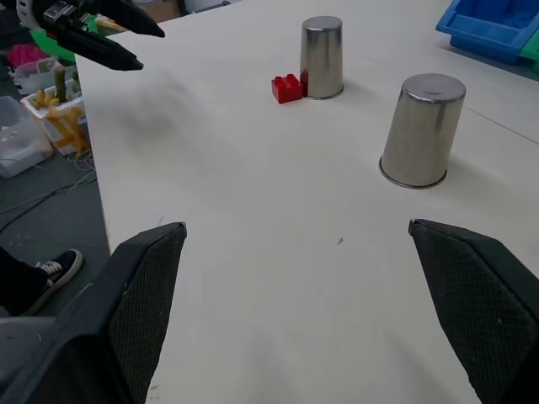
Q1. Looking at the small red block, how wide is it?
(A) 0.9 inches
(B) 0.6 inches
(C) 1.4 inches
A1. C

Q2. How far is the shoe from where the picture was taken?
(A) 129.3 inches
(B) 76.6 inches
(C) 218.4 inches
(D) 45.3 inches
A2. D

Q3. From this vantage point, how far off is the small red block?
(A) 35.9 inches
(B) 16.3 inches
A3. B

